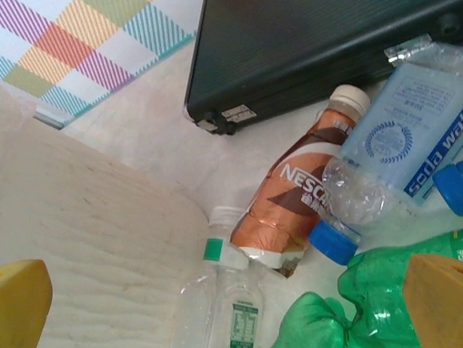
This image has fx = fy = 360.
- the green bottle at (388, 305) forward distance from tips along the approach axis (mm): 64
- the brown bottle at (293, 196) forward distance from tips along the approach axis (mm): 151
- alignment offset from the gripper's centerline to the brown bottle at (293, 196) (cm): right 5.1 / down 7.9
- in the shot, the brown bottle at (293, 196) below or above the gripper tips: above
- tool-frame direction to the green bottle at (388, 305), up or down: down
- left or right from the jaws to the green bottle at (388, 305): right
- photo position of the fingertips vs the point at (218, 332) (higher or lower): higher
